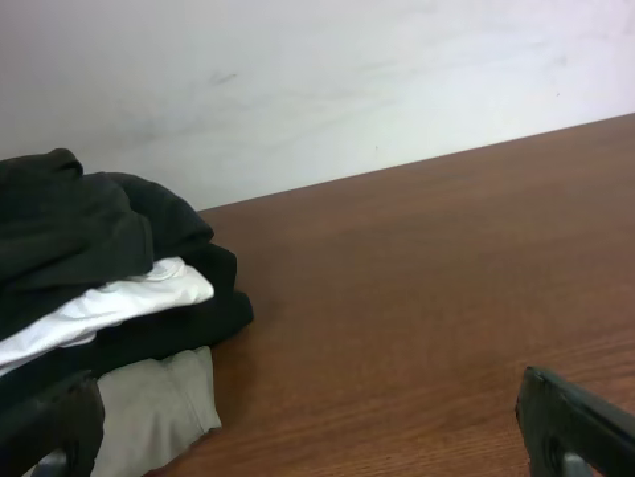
How far away does the spot at x=78, y=146 sit from the point where this was shot? I need it in cm. Leave out the unit. -> 57
For this image, determine the depth of the spot at x=347, y=206. I need it in cm. Leave out the unit. -> 55
Estimate the camera's range to the spot at x=488, y=204. I need it in cm. Leave out the unit. -> 49
What's the camera depth reading for the spot at x=154, y=155? I need it in cm. Leave out the unit. -> 59
I want to know how far the spot at x=531, y=346 is from the camera. I need it in cm. Leave out the unit. -> 31
